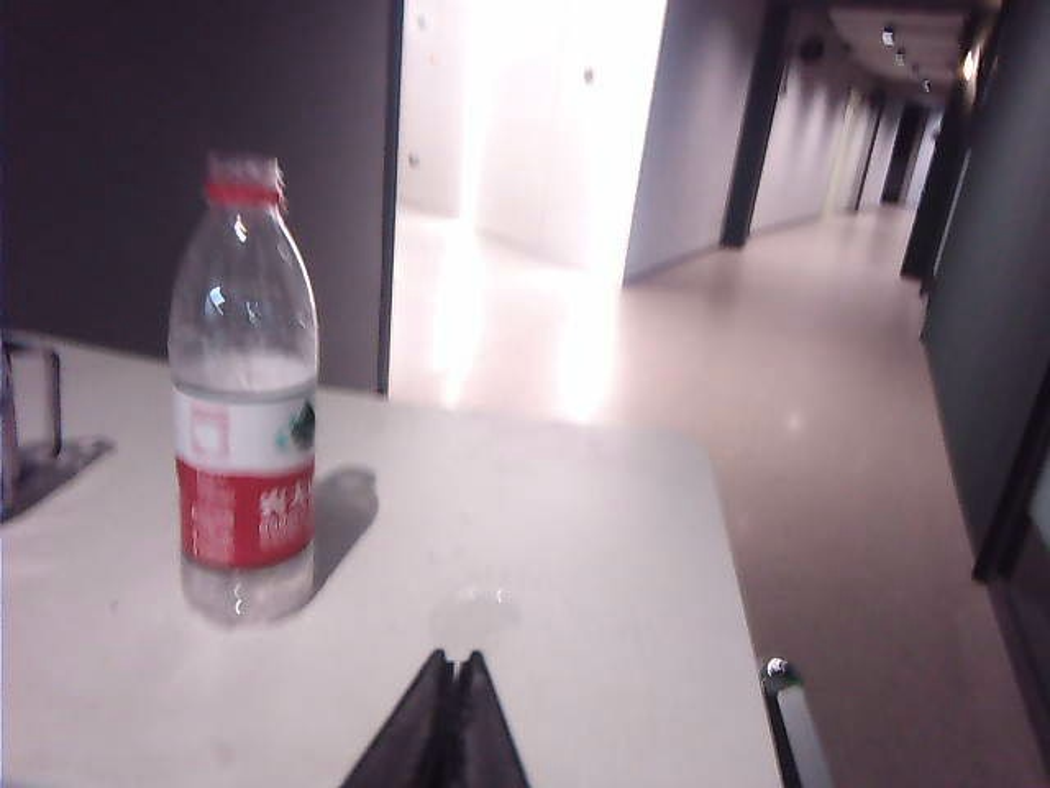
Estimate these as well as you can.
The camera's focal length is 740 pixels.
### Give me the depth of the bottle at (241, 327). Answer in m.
0.33 metres.

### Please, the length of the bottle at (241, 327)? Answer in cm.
Probably 22 centimetres.

